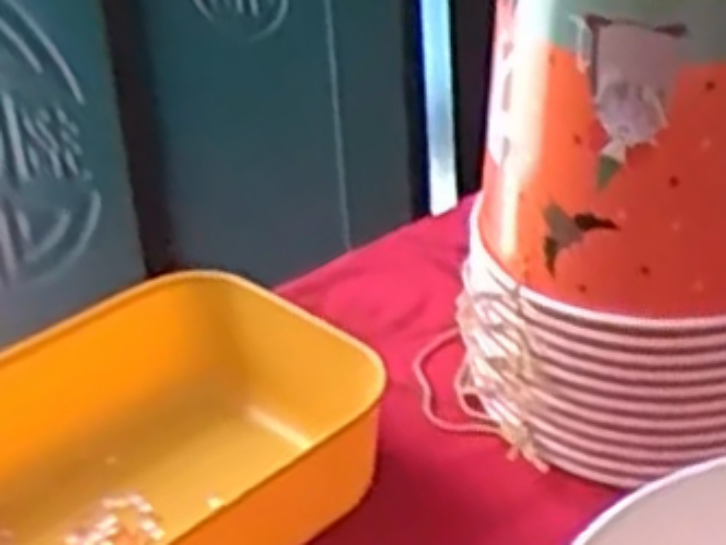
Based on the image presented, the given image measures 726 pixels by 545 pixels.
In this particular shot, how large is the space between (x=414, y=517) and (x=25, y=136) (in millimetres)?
538

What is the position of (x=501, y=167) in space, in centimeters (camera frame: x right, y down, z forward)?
(5.8, -4.4, 57.1)

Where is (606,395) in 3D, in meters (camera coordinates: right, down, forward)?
(0.100, 0.051, 0.563)

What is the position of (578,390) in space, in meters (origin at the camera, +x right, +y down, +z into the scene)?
(0.089, 0.049, 0.565)

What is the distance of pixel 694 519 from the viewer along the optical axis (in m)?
0.40

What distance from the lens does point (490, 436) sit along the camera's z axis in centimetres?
61.9

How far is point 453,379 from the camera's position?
65.4cm

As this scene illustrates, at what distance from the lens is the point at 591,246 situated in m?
0.53

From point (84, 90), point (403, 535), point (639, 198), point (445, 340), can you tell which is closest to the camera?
point (639, 198)

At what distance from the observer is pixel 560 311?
1.792 ft

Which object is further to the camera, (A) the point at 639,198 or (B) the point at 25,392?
(B) the point at 25,392

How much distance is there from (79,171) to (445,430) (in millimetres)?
459

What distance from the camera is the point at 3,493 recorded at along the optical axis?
60.1 cm

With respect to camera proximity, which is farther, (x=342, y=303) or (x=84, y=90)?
(x=84, y=90)

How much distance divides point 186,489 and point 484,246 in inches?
6.66

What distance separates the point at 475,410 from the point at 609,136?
172mm

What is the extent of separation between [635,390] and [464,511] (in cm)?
8.7

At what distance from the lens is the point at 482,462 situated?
0.60 meters

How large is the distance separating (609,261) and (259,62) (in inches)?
16.56

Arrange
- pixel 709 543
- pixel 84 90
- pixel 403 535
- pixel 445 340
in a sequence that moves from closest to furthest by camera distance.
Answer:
pixel 709 543
pixel 403 535
pixel 445 340
pixel 84 90

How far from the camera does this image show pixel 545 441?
586mm

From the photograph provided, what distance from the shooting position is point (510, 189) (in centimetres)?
57.2
